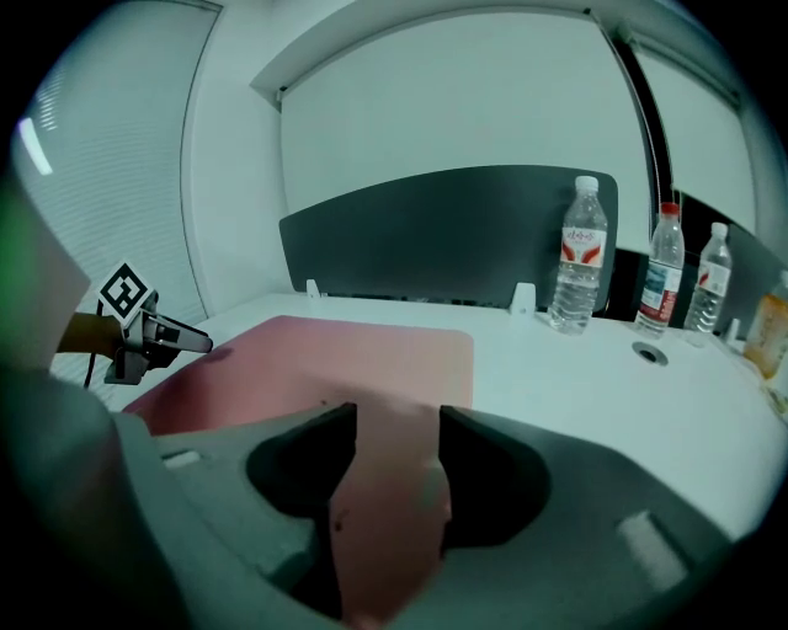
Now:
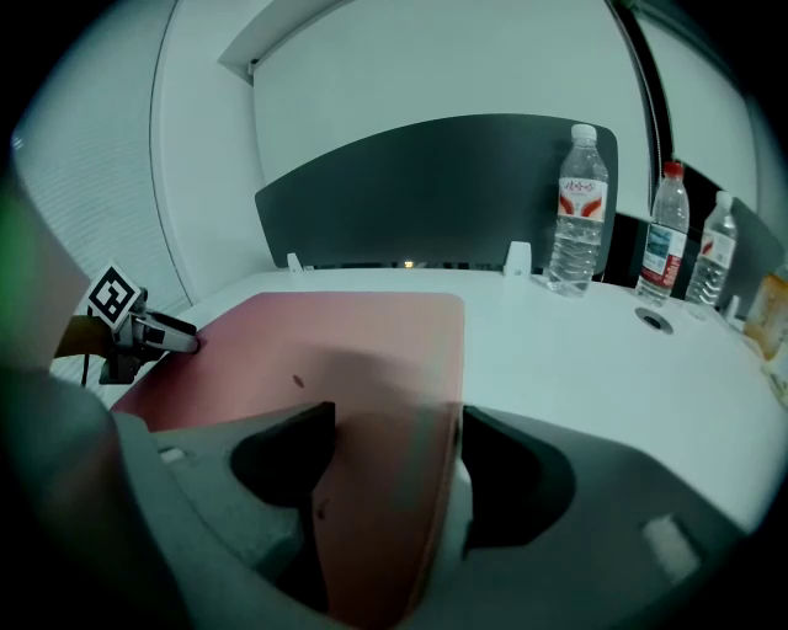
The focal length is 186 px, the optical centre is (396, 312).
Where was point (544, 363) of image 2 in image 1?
[542, 397]
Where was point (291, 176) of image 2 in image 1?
[316, 209]
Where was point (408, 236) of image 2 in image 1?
[422, 275]
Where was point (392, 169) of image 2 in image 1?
[411, 212]
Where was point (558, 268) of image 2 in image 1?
[559, 309]
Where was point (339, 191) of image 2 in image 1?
[361, 228]
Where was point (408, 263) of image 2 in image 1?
[419, 298]
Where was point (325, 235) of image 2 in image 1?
[345, 267]
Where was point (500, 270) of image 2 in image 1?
[507, 308]
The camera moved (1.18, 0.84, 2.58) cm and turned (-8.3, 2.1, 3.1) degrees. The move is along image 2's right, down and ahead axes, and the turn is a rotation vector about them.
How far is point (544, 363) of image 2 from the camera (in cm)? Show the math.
In image 1: (542, 397)
Lens distortion: too large to triangulate
Estimated depth: about 13.0 cm
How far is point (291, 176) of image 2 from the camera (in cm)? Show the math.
In image 1: (316, 209)
Lens distortion: too large to triangulate
Estimated depth: about 33.5 cm
